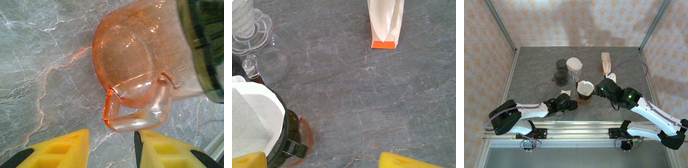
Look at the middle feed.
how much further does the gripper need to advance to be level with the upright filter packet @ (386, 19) 28.4 centimetres
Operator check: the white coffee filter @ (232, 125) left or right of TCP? left
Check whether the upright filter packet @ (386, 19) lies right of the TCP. yes
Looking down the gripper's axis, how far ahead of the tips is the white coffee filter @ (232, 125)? 8.7 centimetres
